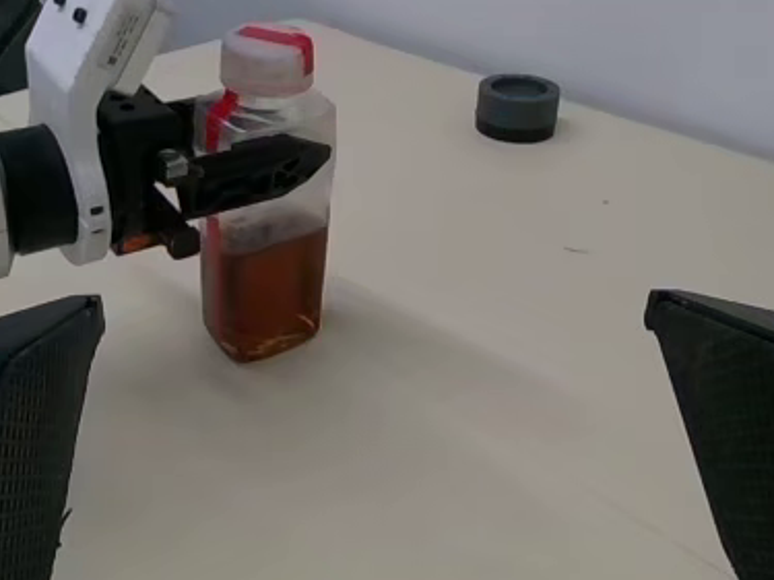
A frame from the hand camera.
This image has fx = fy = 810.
Input: Give me the width of the white-pink cap, please. I need it in cm.
Output: 3.5
Input: Between the white-pink cap at <267, 56> and the bottle at <267, 248>, how far is it? I need it in cm.
Output: 8.7
